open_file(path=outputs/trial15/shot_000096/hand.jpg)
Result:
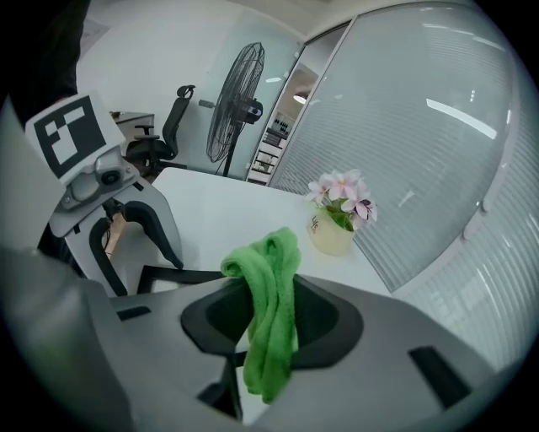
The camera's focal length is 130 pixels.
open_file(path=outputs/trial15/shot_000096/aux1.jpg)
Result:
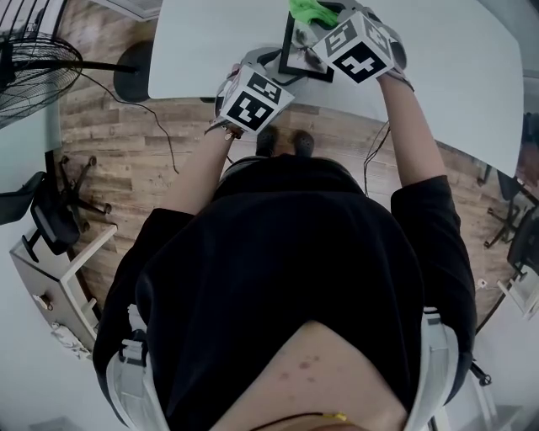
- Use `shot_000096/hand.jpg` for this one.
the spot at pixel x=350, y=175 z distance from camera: 8.3 in
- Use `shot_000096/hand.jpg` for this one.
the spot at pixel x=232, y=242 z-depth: 8.1 in
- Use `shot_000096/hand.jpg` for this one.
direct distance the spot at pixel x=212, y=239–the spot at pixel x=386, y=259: 19.8 in
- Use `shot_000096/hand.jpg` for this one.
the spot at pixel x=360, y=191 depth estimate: 7.9 in
